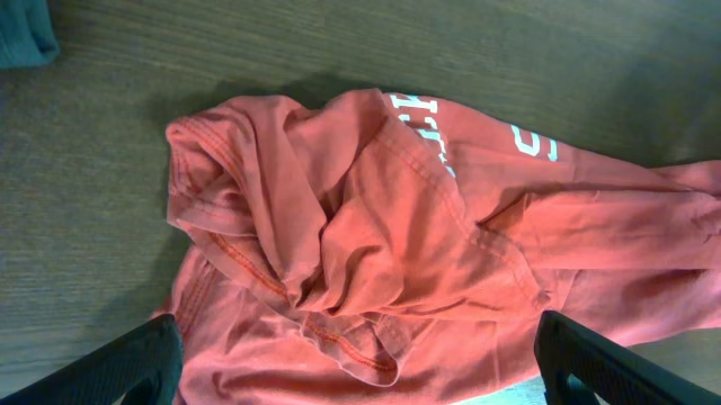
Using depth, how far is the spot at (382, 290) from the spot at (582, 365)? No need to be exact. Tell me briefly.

About 15 cm apart.

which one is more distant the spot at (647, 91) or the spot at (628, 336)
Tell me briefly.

The spot at (647, 91), by depth.

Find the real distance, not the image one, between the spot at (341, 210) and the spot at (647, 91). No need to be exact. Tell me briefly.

Best guess: 37 cm.

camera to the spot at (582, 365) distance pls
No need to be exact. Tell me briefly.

Looks like 8 cm.

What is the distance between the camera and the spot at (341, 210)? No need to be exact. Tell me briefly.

It's roughly 21 cm from the lens.

